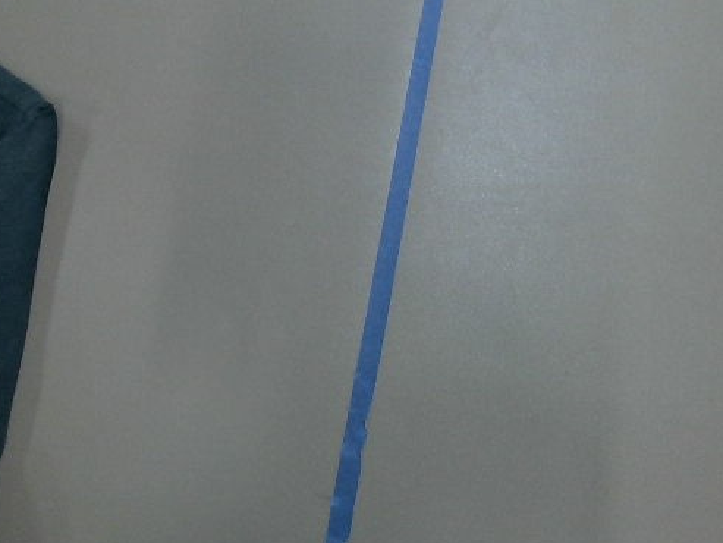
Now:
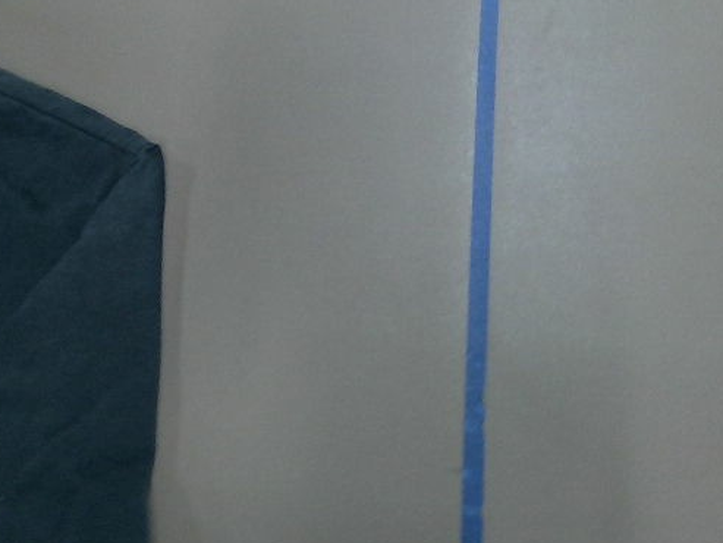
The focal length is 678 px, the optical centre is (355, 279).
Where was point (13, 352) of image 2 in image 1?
out of view
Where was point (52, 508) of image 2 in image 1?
out of view
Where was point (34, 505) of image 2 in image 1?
out of view
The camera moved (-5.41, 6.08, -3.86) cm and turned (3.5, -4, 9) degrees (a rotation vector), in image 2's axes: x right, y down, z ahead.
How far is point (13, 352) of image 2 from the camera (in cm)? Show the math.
Match in image 1: out of view, so can't triangulate
Depth ≈ 36.2 cm
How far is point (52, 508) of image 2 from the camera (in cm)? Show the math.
Match in image 1: out of view, so can't triangulate
Depth ≈ 33.2 cm
